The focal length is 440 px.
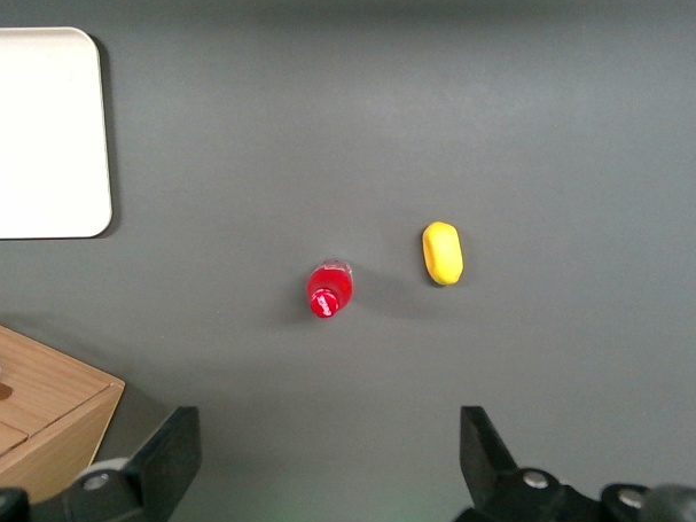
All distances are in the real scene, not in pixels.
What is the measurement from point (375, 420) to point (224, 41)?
554mm

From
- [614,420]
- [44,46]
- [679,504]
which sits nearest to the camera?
[679,504]

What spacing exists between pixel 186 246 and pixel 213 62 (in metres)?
0.245

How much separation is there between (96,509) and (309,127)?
0.546m

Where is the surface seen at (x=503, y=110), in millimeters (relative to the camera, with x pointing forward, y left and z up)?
(586, -208, 201)

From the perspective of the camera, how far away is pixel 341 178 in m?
0.594

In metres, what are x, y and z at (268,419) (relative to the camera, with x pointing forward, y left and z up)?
(0.629, 0.113, -0.226)

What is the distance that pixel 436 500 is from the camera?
25.31 inches

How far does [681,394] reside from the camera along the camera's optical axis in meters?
0.628

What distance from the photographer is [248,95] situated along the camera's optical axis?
1.910 feet

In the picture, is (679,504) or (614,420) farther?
(614,420)

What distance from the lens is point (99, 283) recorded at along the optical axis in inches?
23.88

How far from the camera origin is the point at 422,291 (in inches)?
24.07

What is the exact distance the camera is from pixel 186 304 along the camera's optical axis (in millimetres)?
611

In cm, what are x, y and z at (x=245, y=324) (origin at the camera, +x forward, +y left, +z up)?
(61.5, 14.2, -8.8)

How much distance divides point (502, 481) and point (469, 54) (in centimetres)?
59.1

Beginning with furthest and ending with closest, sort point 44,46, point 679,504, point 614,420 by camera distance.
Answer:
point 614,420, point 44,46, point 679,504

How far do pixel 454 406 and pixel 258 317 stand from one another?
1.005ft

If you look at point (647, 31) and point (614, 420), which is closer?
point (647, 31)

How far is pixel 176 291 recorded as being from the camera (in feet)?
1.997

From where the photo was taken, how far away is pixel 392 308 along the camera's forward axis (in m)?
0.614

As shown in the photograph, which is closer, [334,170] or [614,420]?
[334,170]

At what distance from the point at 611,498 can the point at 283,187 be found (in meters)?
0.546
